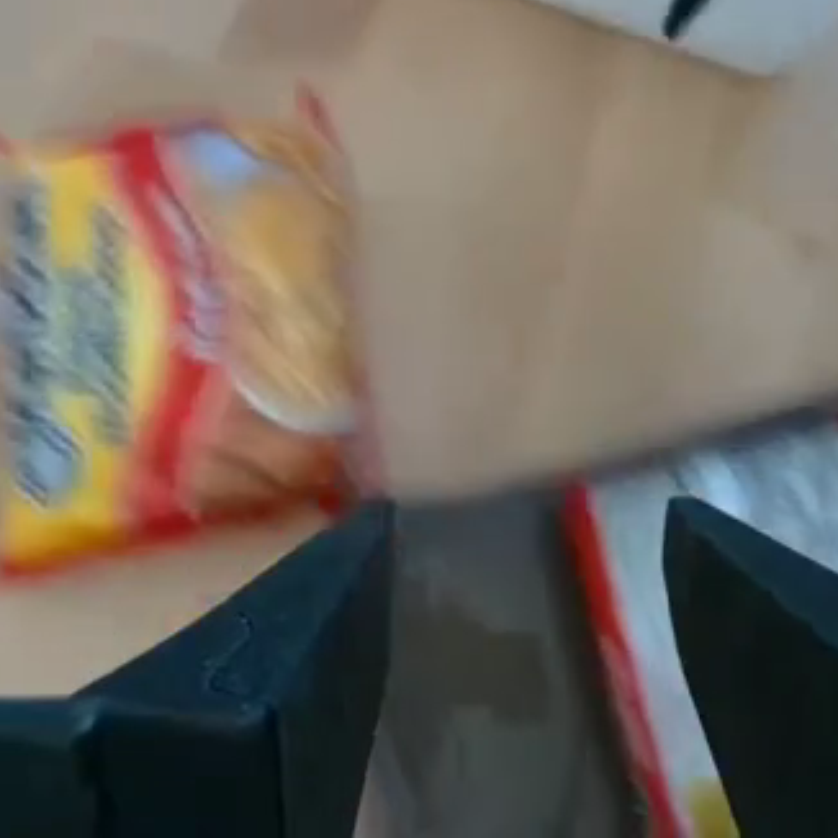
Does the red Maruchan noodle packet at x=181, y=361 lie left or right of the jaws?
left
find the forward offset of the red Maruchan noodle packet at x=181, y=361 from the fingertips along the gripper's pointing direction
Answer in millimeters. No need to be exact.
127
